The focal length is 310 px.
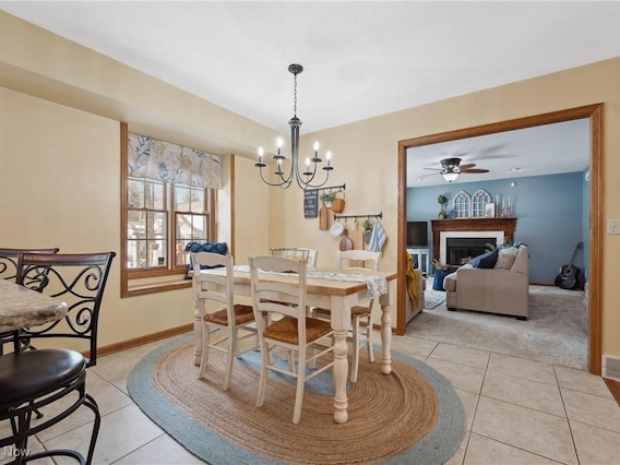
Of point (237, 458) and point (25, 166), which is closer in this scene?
point (237, 458)

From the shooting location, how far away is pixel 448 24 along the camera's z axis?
6.68ft

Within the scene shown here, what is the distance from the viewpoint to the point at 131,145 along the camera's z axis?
322cm

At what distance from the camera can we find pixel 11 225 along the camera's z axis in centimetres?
235

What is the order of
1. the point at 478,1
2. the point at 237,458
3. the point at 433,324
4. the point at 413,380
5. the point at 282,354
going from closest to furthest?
the point at 237,458
the point at 478,1
the point at 413,380
the point at 282,354
the point at 433,324

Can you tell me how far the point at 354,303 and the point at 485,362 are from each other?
5.08 ft

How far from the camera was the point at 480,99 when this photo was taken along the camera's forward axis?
2.88 metres

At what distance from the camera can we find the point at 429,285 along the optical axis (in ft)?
22.2

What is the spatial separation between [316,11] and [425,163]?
4267 millimetres

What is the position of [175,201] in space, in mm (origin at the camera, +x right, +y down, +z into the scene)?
(-1641, -380, 3784)

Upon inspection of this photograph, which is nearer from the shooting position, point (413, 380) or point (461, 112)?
point (413, 380)

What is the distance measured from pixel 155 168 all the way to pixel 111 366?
2002 mm

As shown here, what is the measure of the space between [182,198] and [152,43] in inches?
74.7

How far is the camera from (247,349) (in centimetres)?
280

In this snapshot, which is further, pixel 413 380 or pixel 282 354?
pixel 282 354

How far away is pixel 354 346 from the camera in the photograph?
2.18 m

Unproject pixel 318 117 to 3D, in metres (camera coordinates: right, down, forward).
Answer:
(0.10, -1.35, 3.57)

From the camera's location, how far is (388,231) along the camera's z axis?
341 centimetres

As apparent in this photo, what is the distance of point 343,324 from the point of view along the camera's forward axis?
1.75m

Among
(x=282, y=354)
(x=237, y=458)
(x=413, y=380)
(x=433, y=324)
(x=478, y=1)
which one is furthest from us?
(x=433, y=324)

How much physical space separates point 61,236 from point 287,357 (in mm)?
2124

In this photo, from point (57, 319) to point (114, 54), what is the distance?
8.46 ft

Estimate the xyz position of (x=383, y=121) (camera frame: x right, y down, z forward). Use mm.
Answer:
(845, -1263, 3457)
